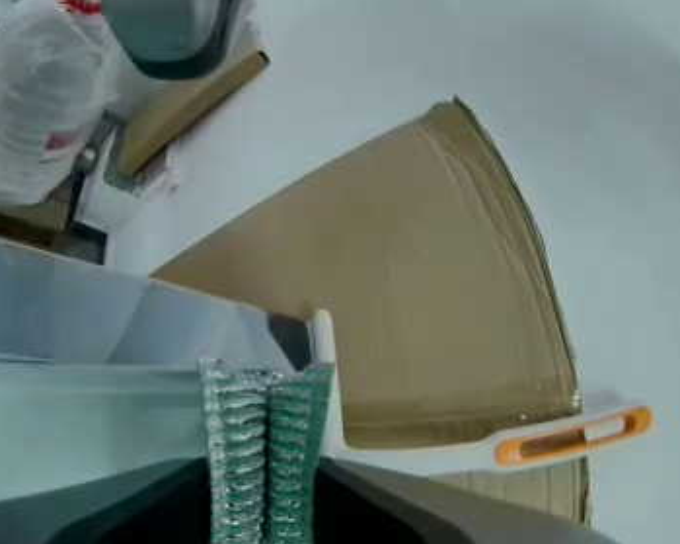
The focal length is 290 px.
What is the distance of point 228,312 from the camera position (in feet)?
0.614

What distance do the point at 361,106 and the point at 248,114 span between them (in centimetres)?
26.0

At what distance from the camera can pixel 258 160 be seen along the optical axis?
460 millimetres

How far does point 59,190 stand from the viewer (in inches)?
23.32

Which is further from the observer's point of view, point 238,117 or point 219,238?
point 238,117

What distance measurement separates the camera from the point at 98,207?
0.682m

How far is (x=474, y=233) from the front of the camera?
26.1 centimetres

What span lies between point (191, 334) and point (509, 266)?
245 mm

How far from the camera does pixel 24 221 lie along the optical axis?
0.496 metres

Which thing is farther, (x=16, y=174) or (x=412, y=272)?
(x=16, y=174)

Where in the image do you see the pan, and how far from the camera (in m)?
(0, 412), 0.071 m

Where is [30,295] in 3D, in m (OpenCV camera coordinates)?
(-0.130, 0.005, 0.082)

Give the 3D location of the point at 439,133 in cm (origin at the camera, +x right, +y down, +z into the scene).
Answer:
(10.9, -14.7, 31.0)

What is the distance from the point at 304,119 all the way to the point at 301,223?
0.187 meters

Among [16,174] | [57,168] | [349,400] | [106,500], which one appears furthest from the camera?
[57,168]

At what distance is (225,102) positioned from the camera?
59.9 centimetres

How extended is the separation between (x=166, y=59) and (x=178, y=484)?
4.53 inches

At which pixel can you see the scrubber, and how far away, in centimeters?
(425,459), 17.7 centimeters

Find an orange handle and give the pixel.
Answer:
(566,437)

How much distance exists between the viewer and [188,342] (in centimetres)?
15.0
